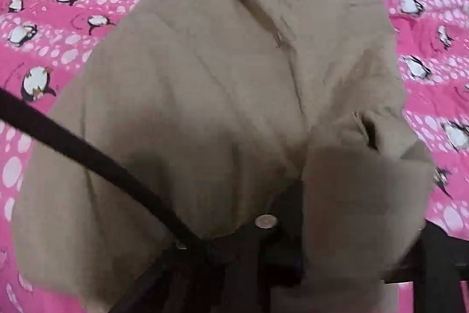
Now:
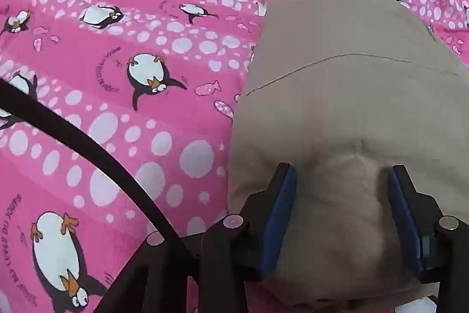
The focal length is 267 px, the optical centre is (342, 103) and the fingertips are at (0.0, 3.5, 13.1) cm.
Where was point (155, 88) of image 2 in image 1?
[35, 97]
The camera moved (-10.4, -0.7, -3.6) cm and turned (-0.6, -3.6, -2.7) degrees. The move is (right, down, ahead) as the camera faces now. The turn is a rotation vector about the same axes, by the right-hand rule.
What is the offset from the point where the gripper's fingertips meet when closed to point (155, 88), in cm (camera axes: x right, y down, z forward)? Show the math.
Match in image 1: (35, 97)
Lens distortion: too large to triangulate
Depth ~ 14.6 cm
Right of the camera ~ -12.5 cm
Down from the camera ~ -1.0 cm
From the fingertips = (right, down, depth) - fingertips = (-12.5, -1.0, 14.6) - (0.0, 3.5, 13.1) = (-12.5, -4.5, 1.5) cm
Would the fingertips close on that exact spot? no
